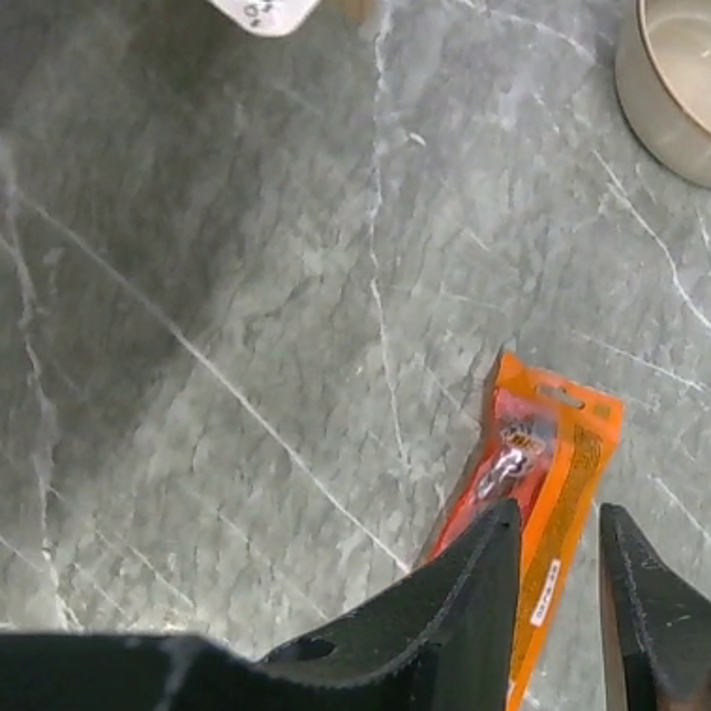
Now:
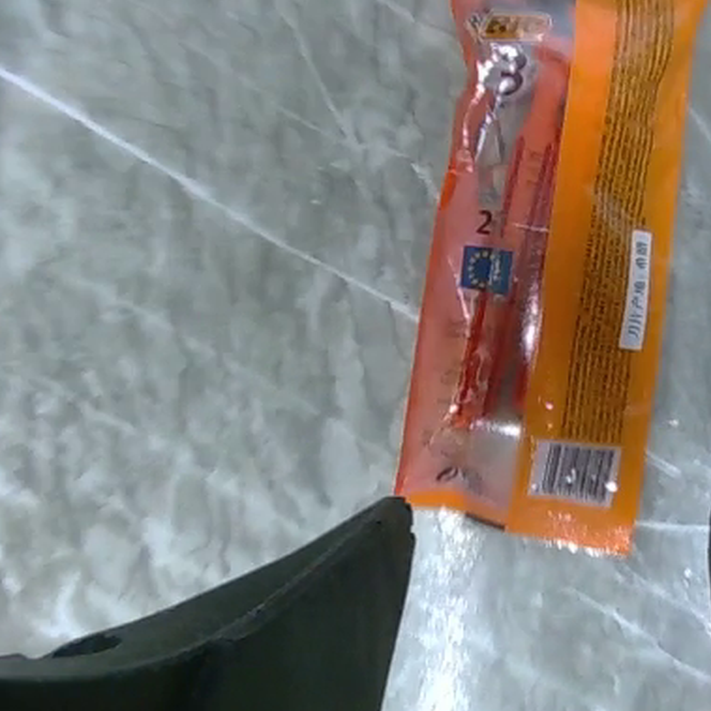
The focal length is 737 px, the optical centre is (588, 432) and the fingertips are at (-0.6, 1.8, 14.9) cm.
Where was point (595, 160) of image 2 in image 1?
[547, 519]
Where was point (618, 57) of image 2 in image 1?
[570, 470]
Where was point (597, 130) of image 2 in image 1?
[552, 504]
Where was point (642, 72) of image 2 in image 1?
[579, 479]
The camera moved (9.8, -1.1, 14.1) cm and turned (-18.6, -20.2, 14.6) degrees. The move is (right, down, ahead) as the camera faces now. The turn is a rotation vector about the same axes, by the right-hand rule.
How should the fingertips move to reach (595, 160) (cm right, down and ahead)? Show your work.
Match in image 1: (547, 519)
Lens distortion: small
Without the rotation = (547, 519) rotated by (18.6, 20.2, -14.6) degrees = (807, 248)
Disparity in x = 807 - 595 = 212 px
Pixels from centre = 807 - 588 = 219 px
Depth = (focal length * move right - pixels from centre * move ahead) / disparity = (737 * 9.8 - 219 * 14.1) / 212 = (7222.6 - 3087.9) / 212 = 4134.7 / 212 = 19.5 cm
Right of the camera = (x - centre x) * depth / focal length = (595 - 588) * 19.5 / 737 = 0.2 cm
Down from the camera = (y - centre y) * depth / focal length = (160 - 432) * 19.5 / 737 = -7.2 cm
From the fingertips = (right, down, depth) - fingertips = (0.2, -7.2, 19.5) - (-0.6, 1.8, 14.9) = (0.8, -9.0, 4.6) cm
Between the fingers? no
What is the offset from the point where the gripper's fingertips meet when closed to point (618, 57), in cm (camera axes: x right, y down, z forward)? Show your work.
Match in image 1: (570, 470)
Lens distortion: small
Without the rotation = (570, 470) rotated by (18.6, 20.2, -14.6) degrees = (821, 189)
Disparity in x = 821 - 618 = 203 px
Pixels from centre = 821 - 588 = 233 px
Depth = (focal length * move right - pixels from centre * move ahead) / disparity = (737 * 9.8 - 233 * 14.1) / 203 = (7222.6 - 3285.3) / 203 = 3937.3 / 203 = 19.4 cm
Right of the camera = (x - centre x) * depth / focal length = (618 - 588) * 19.4 / 737 = 0.8 cm
Down from the camera = (y - centre y) * depth / focal length = (57 - 432) * 19.4 / 737 = -9.9 cm
From the fingertips = (right, down, depth) - fingertips = (0.8, -9.9, 19.4) - (-0.6, 1.8, 14.9) = (1.4, -11.7, 4.5) cm
Between the fingers? no
